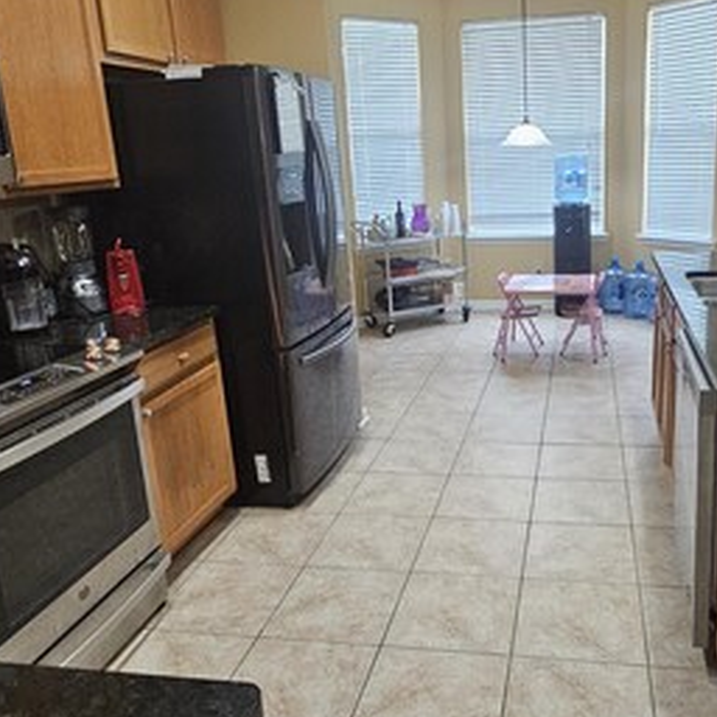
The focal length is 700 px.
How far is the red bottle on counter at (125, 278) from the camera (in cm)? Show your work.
Opposite edges: (121, 240), (128, 318)
Real size ≈ 28.6 cm
Size in pixels = √((128 - 121)² + (318 - 240)²) = 78 px
Distance = focal length · real size / size in pixels = 700 · 28.6 / 78 = 256.7 cm
